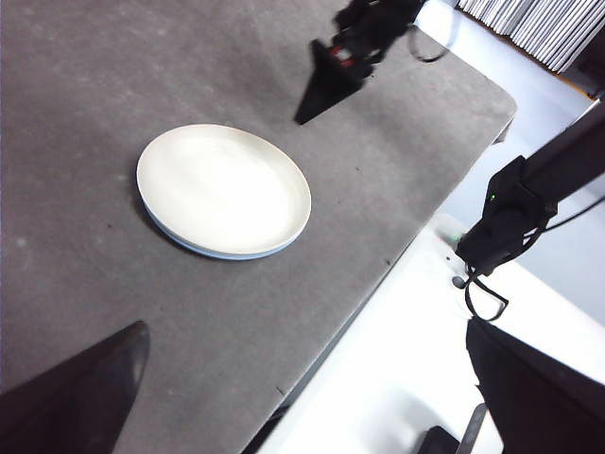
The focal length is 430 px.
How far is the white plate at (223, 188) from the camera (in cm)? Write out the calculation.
Actual span ≈ 20.7 cm
Edges: (137, 164), (307, 221)
Span in the image = sqrt((307 - 137)^2 + (221 - 164)^2) = 179 px
Distance = focal length * actual span / span in the image = 430 * 20.7 / 179 = 49.7 cm
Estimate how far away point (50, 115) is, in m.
0.521
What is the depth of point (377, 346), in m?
0.485
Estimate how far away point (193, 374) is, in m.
0.403
